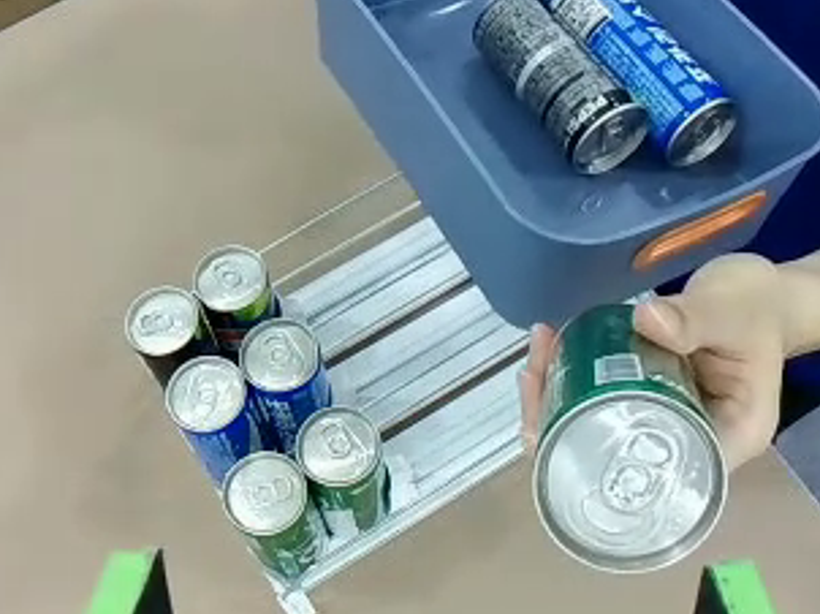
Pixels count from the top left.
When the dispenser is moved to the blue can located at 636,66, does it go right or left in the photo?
right
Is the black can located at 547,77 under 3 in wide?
yes
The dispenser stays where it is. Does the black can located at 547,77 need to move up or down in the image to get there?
down
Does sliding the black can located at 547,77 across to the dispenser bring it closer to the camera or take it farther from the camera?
farther
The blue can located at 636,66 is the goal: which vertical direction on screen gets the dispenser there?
up
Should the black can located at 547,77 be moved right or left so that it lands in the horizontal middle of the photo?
left
